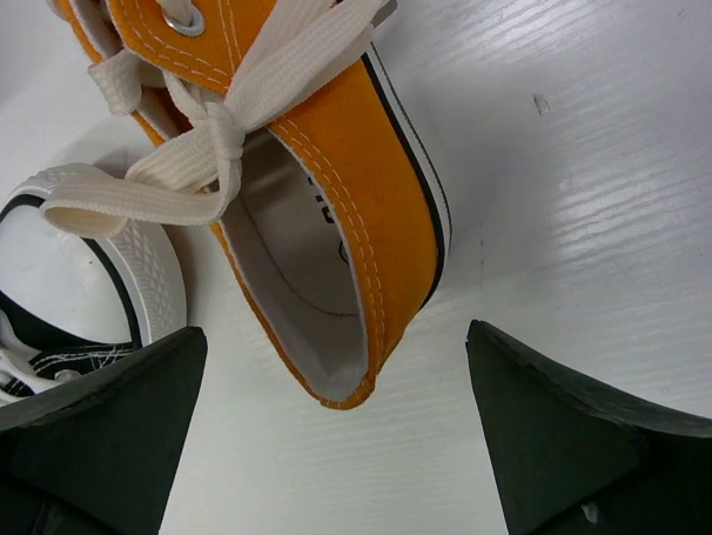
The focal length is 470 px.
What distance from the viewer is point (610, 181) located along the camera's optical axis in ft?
0.50

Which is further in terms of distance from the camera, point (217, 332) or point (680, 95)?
point (217, 332)

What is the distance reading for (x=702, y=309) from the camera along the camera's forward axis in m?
0.16

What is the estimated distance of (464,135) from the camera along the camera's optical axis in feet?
0.52

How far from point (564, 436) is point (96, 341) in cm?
17.3

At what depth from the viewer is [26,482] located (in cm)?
6.7

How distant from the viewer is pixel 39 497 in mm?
69

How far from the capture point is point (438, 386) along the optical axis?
197 mm

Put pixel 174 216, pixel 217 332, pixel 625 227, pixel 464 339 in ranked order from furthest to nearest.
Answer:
pixel 217 332, pixel 464 339, pixel 625 227, pixel 174 216

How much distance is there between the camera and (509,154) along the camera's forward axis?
0.519 feet

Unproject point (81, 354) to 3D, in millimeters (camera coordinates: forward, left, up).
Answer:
(183, 110, -35)

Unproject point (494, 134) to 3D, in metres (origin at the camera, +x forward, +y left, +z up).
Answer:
(0.157, -0.046, 0.045)

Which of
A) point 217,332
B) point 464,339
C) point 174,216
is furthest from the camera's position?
point 217,332

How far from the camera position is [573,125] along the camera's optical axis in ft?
0.49

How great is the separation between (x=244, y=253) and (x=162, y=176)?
3.1cm

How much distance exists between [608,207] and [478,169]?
4.5 cm

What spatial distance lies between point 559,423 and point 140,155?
182 millimetres

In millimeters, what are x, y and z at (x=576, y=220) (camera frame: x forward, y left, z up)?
(160, -76, 16)

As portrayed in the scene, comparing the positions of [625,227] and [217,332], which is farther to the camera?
[217,332]

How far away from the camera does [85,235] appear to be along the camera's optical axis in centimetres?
11.9

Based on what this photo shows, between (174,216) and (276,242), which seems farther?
(276,242)

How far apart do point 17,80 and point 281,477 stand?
0.725 feet
